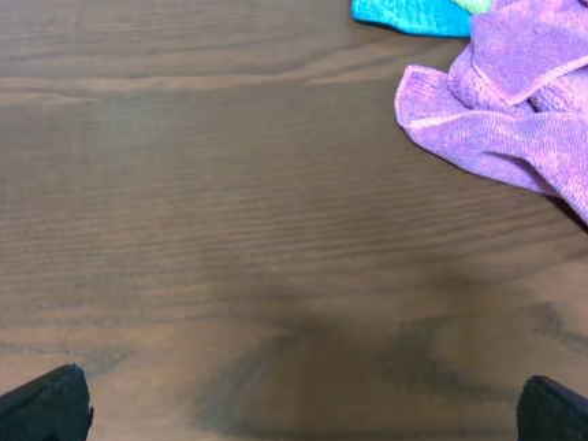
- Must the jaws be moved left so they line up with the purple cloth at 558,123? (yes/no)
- no
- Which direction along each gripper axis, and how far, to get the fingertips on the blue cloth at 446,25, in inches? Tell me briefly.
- It's 4.4 inches right, 3.3 inches up and 12.2 inches forward.
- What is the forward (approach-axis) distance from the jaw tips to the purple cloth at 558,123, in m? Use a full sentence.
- Along where the gripper points, the separation between its tips and the purple cloth at 558,123 is 0.170 metres.
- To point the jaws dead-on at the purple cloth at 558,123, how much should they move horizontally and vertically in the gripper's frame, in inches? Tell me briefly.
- Go 5.4 inches right and 1.3 inches up.
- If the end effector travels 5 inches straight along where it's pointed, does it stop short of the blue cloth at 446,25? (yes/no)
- yes
